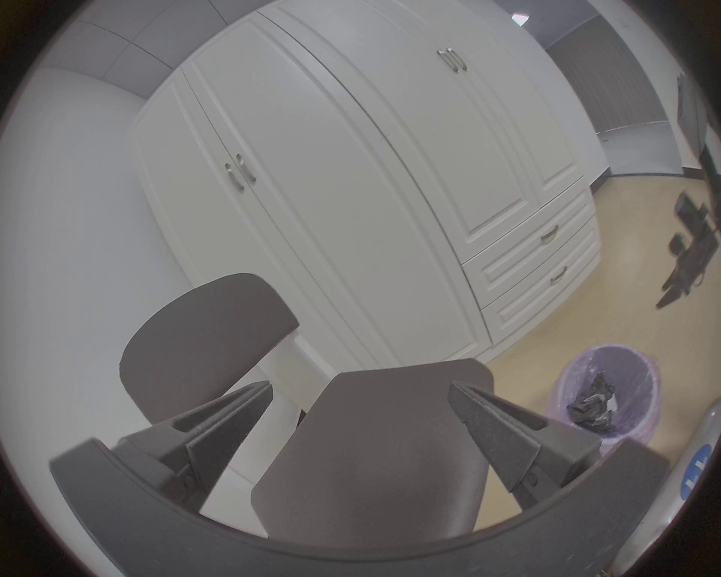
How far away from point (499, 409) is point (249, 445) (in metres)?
0.922

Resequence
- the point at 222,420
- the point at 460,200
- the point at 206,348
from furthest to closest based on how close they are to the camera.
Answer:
the point at 460,200, the point at 206,348, the point at 222,420

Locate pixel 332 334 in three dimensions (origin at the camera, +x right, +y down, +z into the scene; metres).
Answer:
(-0.092, 0.146, 0.621)

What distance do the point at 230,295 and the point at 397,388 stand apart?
38.9cm

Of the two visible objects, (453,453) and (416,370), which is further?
(416,370)

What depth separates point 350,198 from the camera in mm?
505

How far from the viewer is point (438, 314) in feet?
1.990

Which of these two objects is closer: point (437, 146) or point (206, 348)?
point (206, 348)

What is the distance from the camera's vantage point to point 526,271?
0.565 m

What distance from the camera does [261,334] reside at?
0.391 m

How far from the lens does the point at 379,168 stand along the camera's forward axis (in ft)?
1.585

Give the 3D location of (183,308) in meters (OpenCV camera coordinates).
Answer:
(-0.349, 0.038, 0.299)

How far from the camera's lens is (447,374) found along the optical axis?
27.8 centimetres

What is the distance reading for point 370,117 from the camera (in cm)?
44.0

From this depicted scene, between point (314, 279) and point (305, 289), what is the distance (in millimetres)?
42

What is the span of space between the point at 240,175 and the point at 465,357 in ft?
3.207

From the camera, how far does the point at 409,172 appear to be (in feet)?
1.596

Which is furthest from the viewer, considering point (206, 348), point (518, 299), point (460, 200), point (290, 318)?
point (518, 299)

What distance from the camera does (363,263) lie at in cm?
55.6

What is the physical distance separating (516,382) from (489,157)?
0.760 m

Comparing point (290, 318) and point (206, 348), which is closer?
point (206, 348)

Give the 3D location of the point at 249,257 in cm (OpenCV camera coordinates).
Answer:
(-33.9, -9.8, 54.4)

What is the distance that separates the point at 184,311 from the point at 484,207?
0.817 meters
